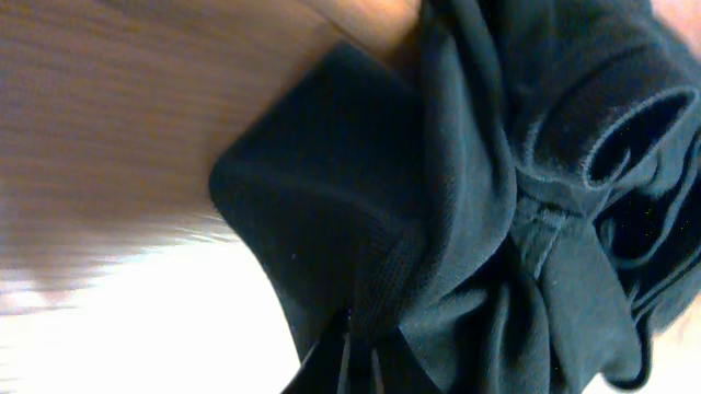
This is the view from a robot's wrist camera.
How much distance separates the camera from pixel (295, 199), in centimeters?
~11.8cm
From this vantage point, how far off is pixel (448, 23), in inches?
~5.6in
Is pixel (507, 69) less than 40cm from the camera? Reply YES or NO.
YES
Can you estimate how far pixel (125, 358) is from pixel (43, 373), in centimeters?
~1.8cm
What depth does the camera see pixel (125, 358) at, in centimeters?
~10.4cm
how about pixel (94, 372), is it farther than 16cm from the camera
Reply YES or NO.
NO
